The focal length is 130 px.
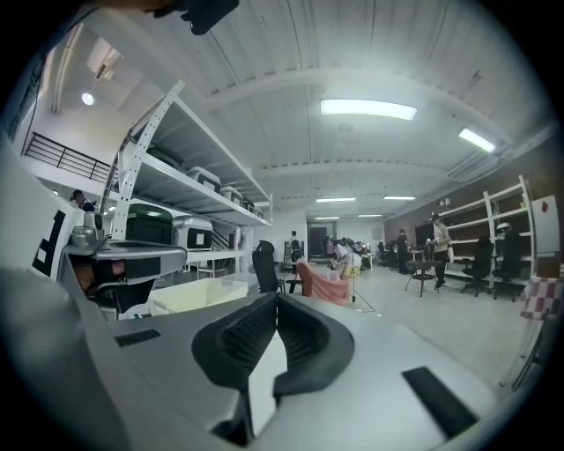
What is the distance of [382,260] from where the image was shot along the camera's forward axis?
4823 mm

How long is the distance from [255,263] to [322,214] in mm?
4764

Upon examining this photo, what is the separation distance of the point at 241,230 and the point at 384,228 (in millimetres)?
5994

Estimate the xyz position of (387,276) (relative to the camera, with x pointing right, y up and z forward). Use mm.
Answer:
(3484, -1587, 3477)

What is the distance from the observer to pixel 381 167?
7.787ft

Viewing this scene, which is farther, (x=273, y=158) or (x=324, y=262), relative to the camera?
(x=324, y=262)

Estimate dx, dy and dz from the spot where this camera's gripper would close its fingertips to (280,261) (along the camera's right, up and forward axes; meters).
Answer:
(0.041, -1.395, 5.450)

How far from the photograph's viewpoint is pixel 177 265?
130mm

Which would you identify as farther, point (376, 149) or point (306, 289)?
point (376, 149)

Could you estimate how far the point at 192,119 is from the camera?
0.603m

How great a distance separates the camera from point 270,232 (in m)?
5.778

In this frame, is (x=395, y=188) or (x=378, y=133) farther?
(x=395, y=188)

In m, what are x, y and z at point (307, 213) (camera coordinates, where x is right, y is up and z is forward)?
(1.222, 0.595, 5.680)

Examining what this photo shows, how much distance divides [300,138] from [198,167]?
71.79 inches

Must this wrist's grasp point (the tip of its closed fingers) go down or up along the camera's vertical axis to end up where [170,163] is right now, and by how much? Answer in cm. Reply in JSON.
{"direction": "up", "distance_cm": 45.8}

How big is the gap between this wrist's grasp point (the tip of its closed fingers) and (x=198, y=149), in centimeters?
124.1

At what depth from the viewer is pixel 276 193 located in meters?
4.363

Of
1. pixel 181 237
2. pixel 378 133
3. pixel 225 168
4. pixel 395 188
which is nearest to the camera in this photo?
pixel 181 237

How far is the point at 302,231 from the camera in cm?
557.7

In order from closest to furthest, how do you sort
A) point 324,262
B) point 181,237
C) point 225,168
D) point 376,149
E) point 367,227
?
point 181,237, point 225,168, point 376,149, point 367,227, point 324,262

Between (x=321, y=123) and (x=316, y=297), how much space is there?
8.229ft

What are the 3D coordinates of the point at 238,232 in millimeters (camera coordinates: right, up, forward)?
(-735, -86, 2293)

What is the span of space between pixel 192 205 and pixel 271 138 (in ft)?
5.687

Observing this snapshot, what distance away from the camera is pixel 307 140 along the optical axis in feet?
6.699

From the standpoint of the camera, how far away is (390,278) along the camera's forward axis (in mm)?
3145

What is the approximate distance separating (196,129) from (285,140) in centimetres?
174.7

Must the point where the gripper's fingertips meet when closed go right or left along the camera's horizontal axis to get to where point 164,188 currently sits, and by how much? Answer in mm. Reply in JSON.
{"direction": "left", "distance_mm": 763}
